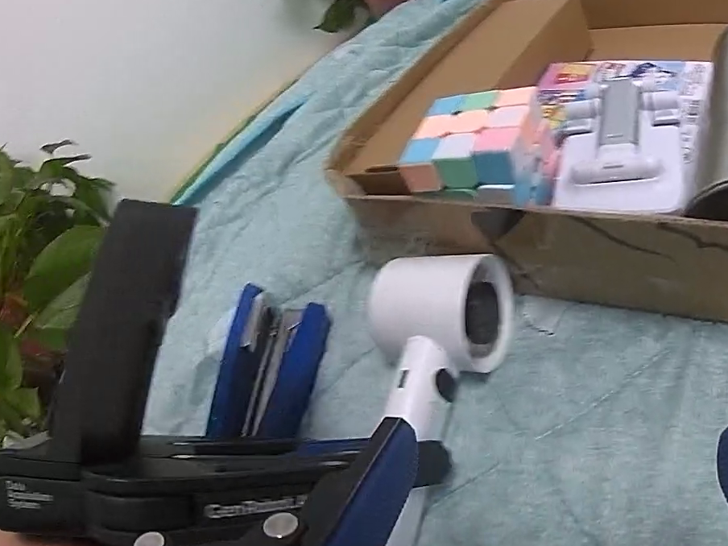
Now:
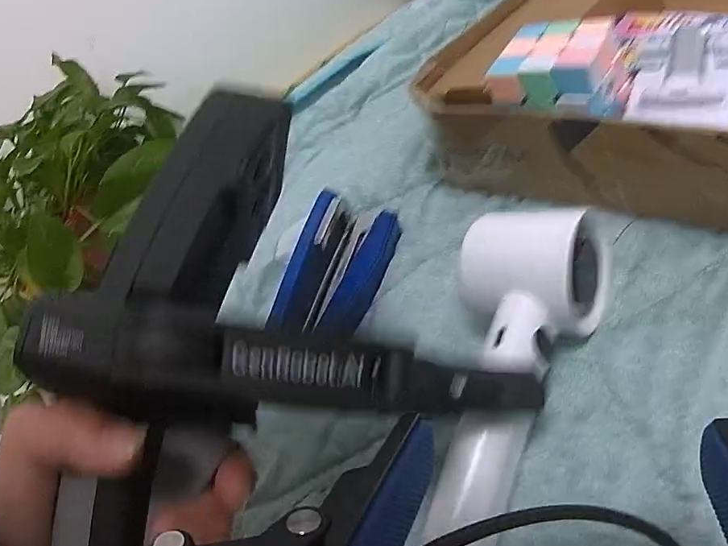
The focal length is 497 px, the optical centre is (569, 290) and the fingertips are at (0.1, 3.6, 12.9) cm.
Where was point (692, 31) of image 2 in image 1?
[623, 83]
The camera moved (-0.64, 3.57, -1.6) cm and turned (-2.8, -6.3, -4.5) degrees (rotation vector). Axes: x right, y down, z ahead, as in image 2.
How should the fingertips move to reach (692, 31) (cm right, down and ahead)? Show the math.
Match in image 1: (623, 83)
Lens distortion: too large to triangulate
Depth by eye ≈ 28.1 cm
Right of the camera ≈ 7.9 cm
Down from the camera ≈ -16.7 cm
From the fingertips = (right, down, depth) - fingertips = (7.9, -16.7, 28.1) - (0.1, 3.6, 12.9) = (7.8, -20.3, 15.2) cm
Between the fingers? no
